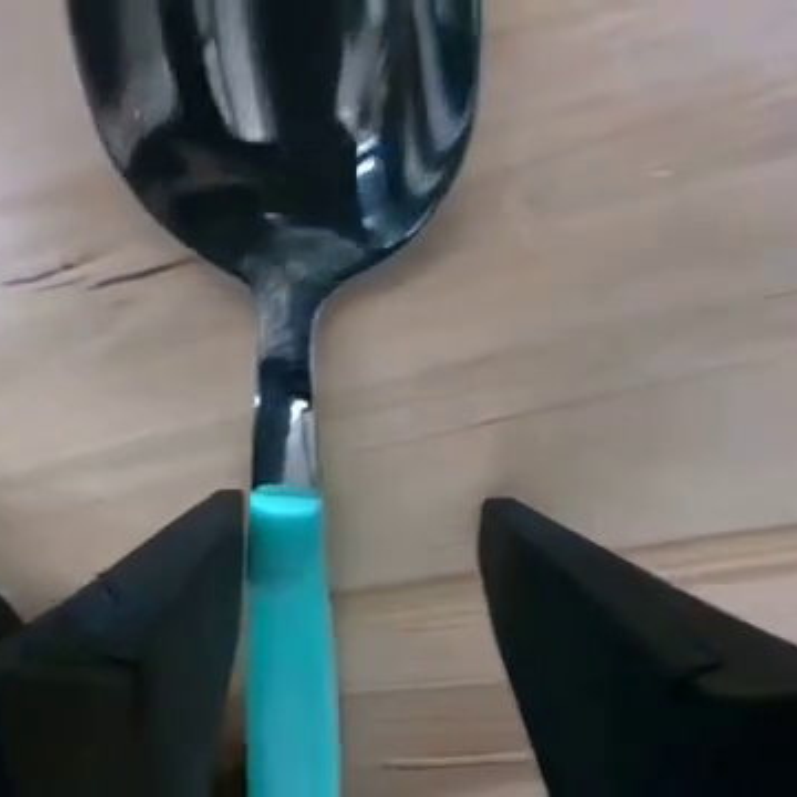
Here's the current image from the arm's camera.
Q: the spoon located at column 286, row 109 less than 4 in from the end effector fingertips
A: Yes
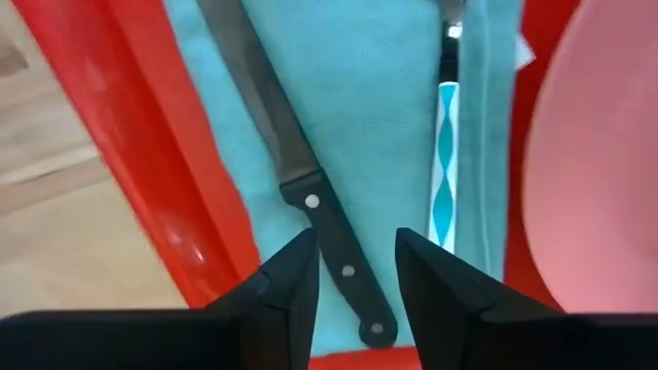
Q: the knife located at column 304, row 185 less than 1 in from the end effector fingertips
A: No
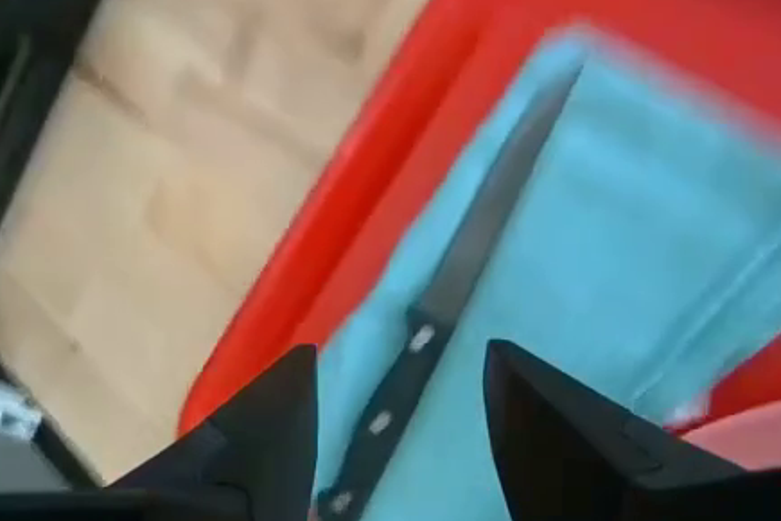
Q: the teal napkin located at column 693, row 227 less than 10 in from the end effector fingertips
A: Yes
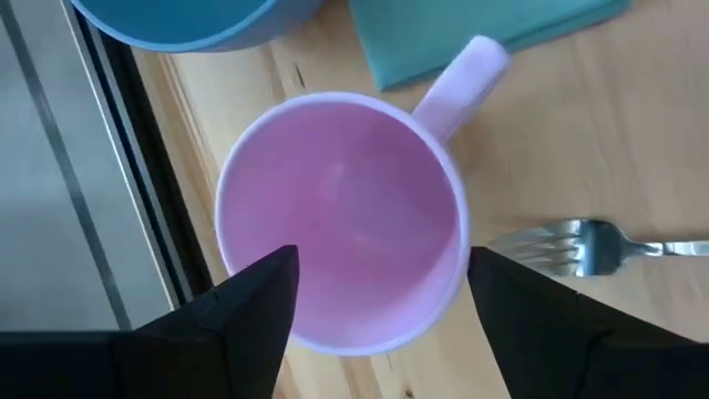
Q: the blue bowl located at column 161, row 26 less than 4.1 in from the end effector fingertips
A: No
